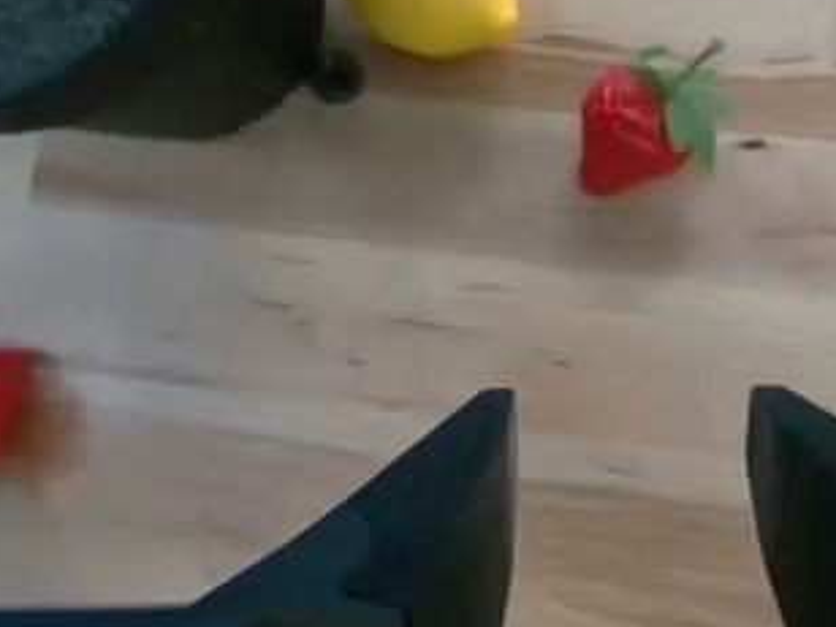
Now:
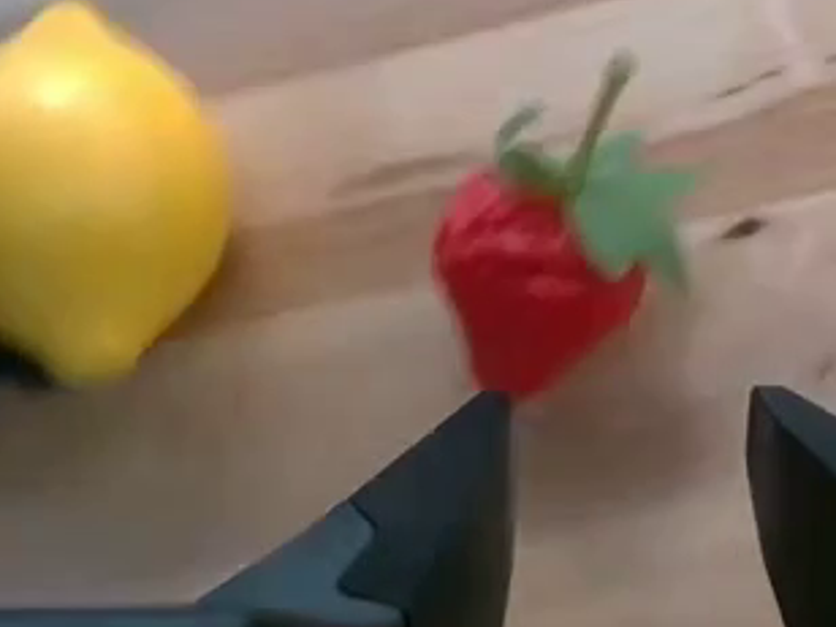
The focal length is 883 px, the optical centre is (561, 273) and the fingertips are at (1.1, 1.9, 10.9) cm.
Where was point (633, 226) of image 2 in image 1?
[694, 127]
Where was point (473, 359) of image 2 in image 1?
[583, 167]
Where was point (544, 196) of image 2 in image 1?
[653, 94]
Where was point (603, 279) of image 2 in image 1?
[669, 149]
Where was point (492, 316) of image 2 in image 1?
[604, 148]
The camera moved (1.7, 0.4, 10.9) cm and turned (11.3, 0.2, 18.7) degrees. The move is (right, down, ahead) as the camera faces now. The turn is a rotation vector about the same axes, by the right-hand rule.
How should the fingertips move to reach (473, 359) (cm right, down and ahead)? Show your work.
In image 1: (583, 167)
Lens distortion: small
With the camera's turn undone = (583, 167) rotated by (-11.3, -0.2, -18.7) degrees = (573, 338)
Shift in x = 573 - 473 = 100 px
Pixels from centre = 573 - 561 = 12 px
Depth = (focal length * move right - pixels from centre * move ahead) / shift = (883 * 1.7 - 12 * 10.9) / 100 = (1501.1 - 130.8) / 100 = 1370.3 / 100 = 13.7 cm
Right of the camera = (x - centre x) * depth / focal length = (473 - 561) * 13.7 / 883 = -1.4 cm
Down from the camera = (y - centre y) * depth / focal length = (359 - 273) * 13.7 / 883 = 1.3 cm
Offset = (right, down, depth) - fingertips = (-1.4, 1.3, 13.7) - (1.1, 1.9, 10.9) = (-2.5, -0.6, 2.8) cm
Would the fingertips close on that exact spot? no
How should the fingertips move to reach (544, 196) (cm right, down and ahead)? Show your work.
In image 1: (653, 94)
Lens distortion: small
With the camera's turn undone = (653, 94) rotated by (-11.3, -0.2, -18.7) degrees = (615, 249)
Shift in x = 615 - 544 = 71 px
Pixels from centre = 615 - 561 = 54 px
Depth = (focal length * move right - pixels from centre * move ahead) / shift = (883 * 1.7 - 54 * 10.9) / 71 = (1501.1 - 588.6) / 71 = 912.5 / 71 = 12.9 cm
Right of the camera = (x - centre x) * depth / focal length = (544 - 561) * 12.9 / 883 = -0.2 cm
Down from the camera = (y - centre y) * depth / focal length = (196 - 273) * 12.9 / 883 = -1.1 cm
Offset = (right, down, depth) - fingertips = (-0.2, -1.1, 12.9) - (1.1, 1.9, 10.9) = (-1.3, -3.0, 2.0) cm
Would the fingertips close on that exact spot? no
